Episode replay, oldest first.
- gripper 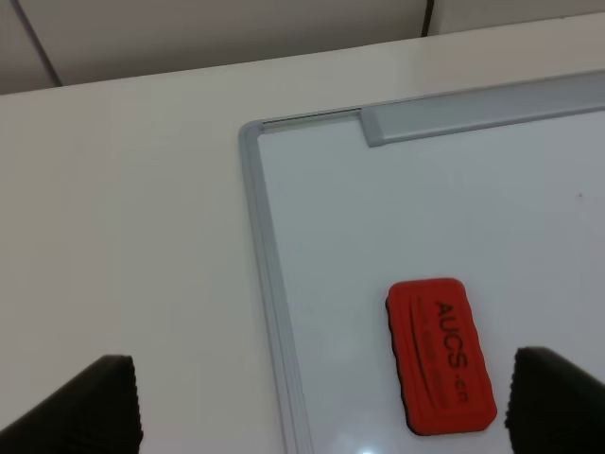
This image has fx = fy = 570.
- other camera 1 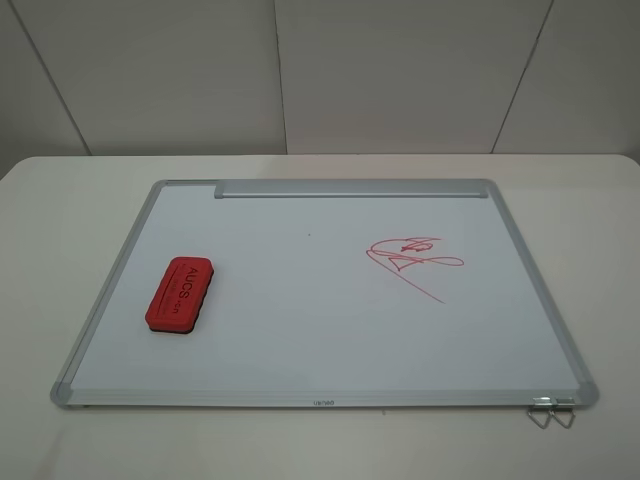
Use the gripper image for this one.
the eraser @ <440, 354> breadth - 2.2 in
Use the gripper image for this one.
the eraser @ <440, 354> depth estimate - 14.8 in
